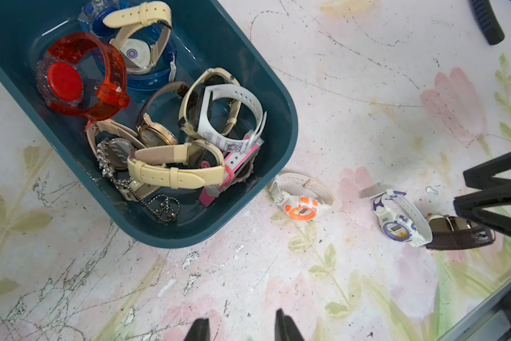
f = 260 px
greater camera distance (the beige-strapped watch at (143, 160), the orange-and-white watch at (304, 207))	The orange-and-white watch.
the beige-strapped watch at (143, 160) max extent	7.1 cm.
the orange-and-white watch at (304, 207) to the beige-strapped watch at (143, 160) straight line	14.8 cm.
